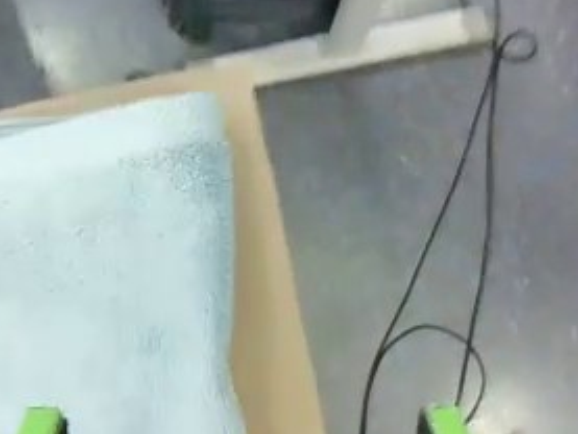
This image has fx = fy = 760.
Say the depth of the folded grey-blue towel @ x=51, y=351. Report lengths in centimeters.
28.5cm
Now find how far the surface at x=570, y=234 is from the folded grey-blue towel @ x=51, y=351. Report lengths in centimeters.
111.5cm
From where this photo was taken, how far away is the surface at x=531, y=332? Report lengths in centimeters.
121.9cm
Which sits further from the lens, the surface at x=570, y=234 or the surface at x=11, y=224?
the surface at x=570, y=234
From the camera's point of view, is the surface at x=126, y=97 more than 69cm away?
no
